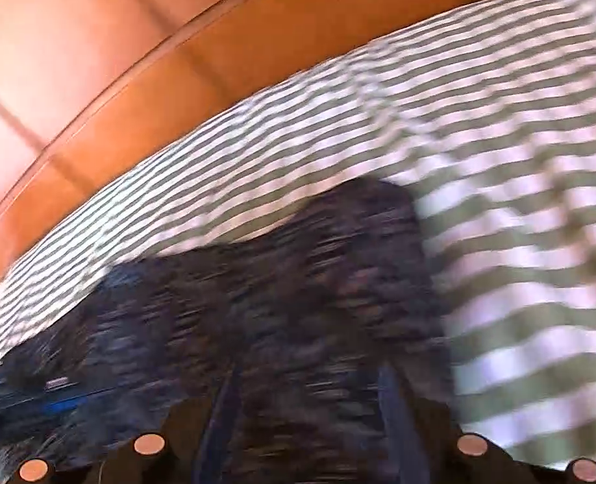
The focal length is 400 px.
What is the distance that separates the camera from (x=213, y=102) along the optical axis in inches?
23.32

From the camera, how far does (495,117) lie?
0.266m

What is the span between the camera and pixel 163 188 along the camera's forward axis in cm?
51.6

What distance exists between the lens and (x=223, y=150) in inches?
18.75

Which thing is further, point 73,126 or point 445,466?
point 73,126

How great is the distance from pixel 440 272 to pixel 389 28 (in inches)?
15.93

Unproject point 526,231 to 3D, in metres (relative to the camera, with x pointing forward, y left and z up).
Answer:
(0.199, -0.127, 0.008)

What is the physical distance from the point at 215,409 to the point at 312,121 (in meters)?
0.354

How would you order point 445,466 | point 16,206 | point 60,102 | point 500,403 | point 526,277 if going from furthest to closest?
point 16,206 → point 60,102 → point 526,277 → point 500,403 → point 445,466

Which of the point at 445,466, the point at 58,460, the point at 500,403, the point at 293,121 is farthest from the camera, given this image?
the point at 293,121

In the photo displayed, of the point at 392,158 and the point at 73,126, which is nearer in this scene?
the point at 392,158

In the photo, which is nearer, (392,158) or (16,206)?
(392,158)

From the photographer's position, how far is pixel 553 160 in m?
0.216

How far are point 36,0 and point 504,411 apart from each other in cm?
72.6

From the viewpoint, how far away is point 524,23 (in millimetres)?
320

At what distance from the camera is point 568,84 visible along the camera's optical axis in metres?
0.245

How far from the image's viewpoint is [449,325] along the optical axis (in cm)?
18.9

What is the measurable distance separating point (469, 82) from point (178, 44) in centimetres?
41.2

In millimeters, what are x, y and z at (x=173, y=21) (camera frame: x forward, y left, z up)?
(489, 175, 316)

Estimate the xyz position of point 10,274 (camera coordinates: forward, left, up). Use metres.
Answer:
(0.832, 0.733, -0.068)

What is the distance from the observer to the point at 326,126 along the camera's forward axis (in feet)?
1.252

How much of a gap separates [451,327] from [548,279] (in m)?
0.057

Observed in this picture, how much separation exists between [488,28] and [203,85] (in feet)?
1.342
